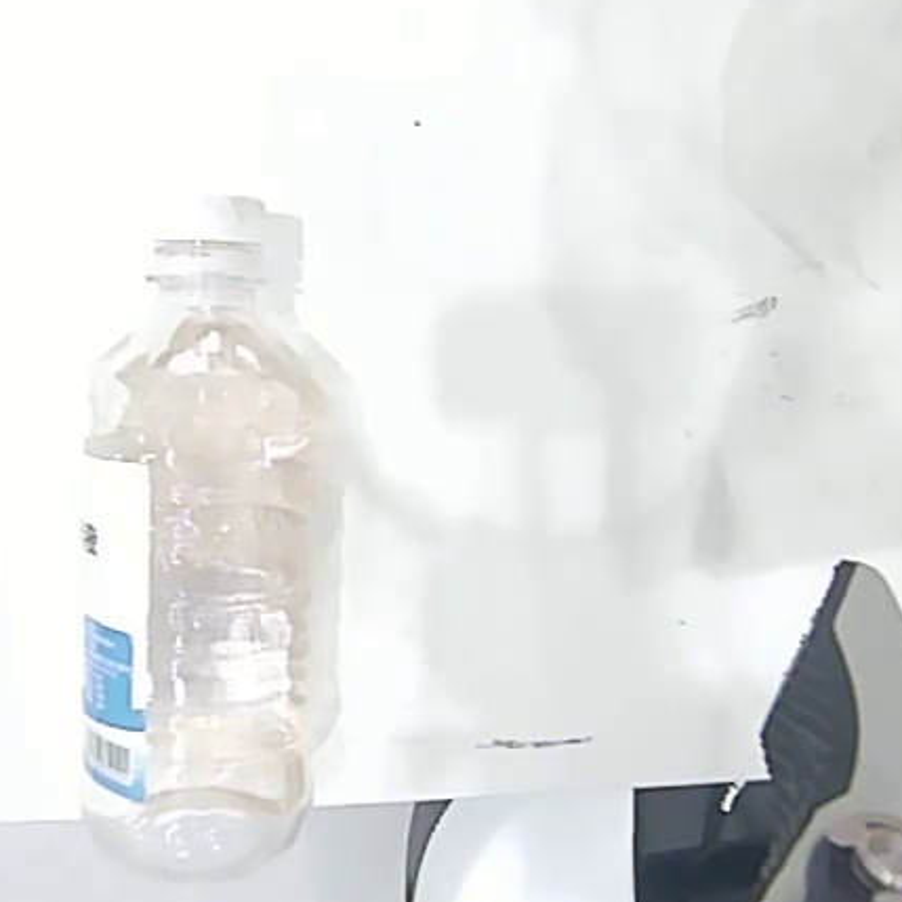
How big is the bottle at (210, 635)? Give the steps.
True size: about 19.0 cm
Edges: (210, 198), (210, 875)
Apparent size = 875 - 198 = 677 px
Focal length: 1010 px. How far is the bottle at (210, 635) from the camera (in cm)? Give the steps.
Depth = focal length * true size / apparent size = 1010 * 19.0 / 677 = 28.3 cm
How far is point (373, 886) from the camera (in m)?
1.032
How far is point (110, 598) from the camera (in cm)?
26.0
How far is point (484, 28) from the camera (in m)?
0.277
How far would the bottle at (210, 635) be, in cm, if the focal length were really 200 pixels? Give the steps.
Depth = focal length * true size / apparent size = 200 * 19.0 / 677 = 5.6 cm
